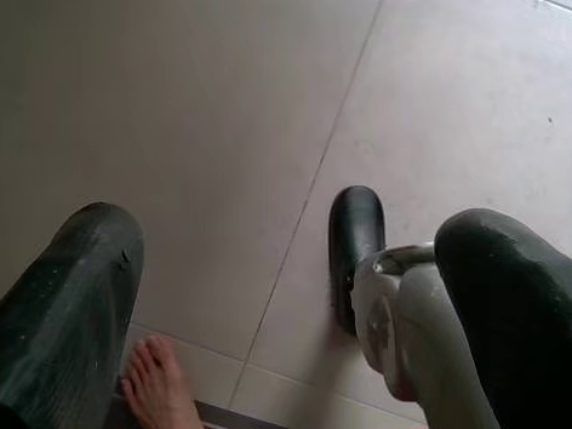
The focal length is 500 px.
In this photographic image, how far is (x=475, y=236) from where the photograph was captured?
0.298 feet

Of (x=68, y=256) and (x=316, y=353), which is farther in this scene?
(x=316, y=353)

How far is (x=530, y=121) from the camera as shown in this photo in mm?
655

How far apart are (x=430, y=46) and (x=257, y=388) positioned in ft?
1.687

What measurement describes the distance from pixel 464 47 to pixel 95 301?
66.6cm

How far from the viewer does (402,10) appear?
2.073 ft

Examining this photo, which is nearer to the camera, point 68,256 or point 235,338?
point 68,256

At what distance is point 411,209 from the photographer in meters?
0.662

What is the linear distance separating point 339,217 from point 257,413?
30.0 cm

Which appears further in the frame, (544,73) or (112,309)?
(544,73)

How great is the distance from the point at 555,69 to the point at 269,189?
0.403 m

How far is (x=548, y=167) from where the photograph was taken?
664 mm

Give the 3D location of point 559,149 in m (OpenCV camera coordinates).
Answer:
(0.361, -0.086, 0.662)

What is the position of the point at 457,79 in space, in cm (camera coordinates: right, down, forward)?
(22.2, -17.6, 64.4)

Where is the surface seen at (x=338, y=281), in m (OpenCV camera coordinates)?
(0.069, 0.088, 0.648)

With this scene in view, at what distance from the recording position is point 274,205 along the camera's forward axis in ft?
2.137

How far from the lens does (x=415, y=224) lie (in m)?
0.665

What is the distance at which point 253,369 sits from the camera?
679mm

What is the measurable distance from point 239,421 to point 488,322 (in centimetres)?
66.3

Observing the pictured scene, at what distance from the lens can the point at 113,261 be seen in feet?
0.262
